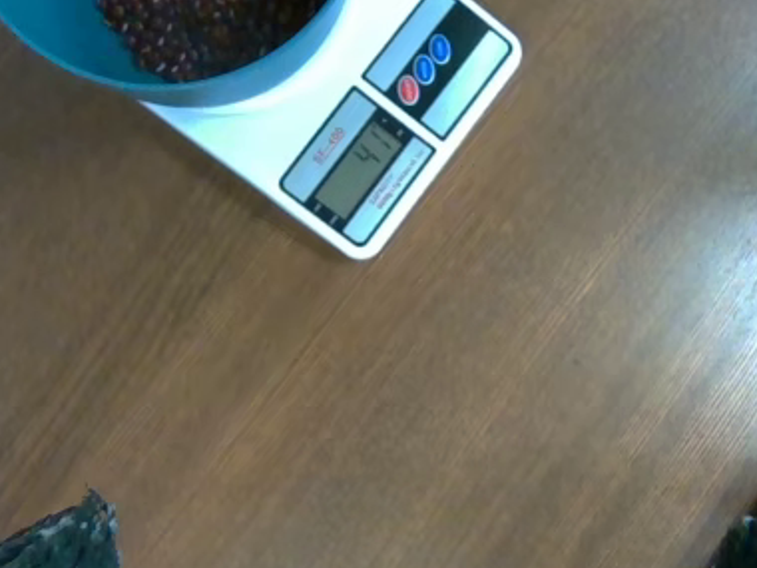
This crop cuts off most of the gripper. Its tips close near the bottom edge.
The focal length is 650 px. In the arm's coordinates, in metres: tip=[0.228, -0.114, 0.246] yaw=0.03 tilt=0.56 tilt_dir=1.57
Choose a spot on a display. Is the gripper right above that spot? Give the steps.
Display: pixel (375, 148)
Where the gripper would land: (417, 431)
Error right in the picture ≈ -0.024 m
Error up in the picture ≈ 0.150 m
Picture right, in the arm's axes = (cos(yaw), sin(yaw)) = (cos(0.03), sin(0.03)) = (1.000, 0.030)
Picture up, in the arm's axes = (-sin(yaw), cos(yaw)) = (-0.030, 1.000)
Move = error right · picture right + error up · picture up = -0.024 · (1.000, 0.030) + 0.150 · (-0.030, 1.000) = (-0.029, 0.149) m
New position = tip + move = (0.228, -0.114) + (-0.029, 0.149) = (0.199, 0.035) m
Distance to move = √((-0.029)² + 0.149²) = 0.152 m
Lined up (within 0.02 m)? 0.152 ≥ 0.02, so no
